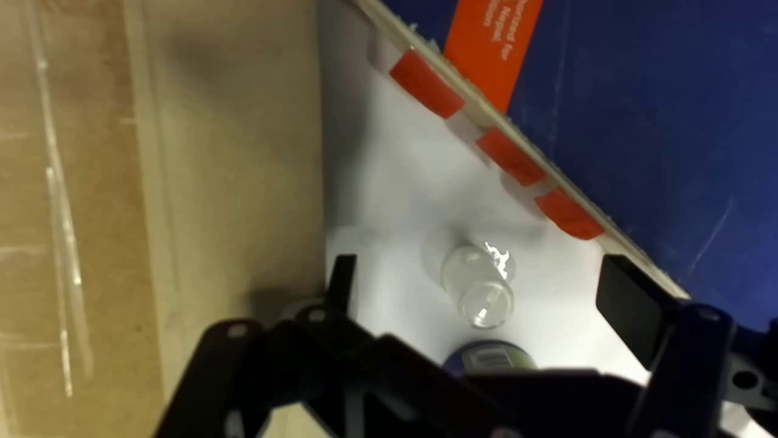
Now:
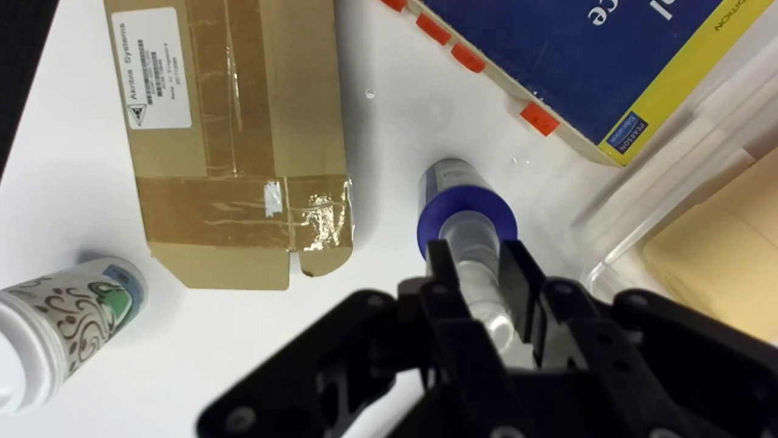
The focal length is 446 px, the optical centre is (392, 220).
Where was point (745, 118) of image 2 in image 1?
out of view
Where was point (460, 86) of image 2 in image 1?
[527, 237]
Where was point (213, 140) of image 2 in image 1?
[24, 386]
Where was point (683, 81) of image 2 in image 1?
out of view
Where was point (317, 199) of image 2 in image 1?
out of view
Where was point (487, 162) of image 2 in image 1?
[554, 353]
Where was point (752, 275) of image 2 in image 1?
out of view
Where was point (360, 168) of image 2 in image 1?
hidden
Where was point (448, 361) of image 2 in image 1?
on the gripper
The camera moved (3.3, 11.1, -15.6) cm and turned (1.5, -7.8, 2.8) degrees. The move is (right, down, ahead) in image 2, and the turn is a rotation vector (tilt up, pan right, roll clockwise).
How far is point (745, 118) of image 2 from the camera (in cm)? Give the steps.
In image 1: out of view, so can't triangulate
Estimated depth ≈ 32.9 cm
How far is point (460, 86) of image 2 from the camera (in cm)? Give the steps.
In image 1: (527, 237)
Lens distortion: small
Corrected for the turn = (527, 237) rotated by (-1.5, 7.8, -2.8) degrees = (598, 241)
Shift in y = 241 - 86 = 155 px
Pixels from centre = 241 - 220 = 21 px
Depth = (focal length × move down - pixels from centre × move ahead) / shift = (446 × 11.1 - 21 × (-15.6)) / 155 = (4950.6 - (-327.6)) / 155 = 5278.2 / 155 = 34.1 cm
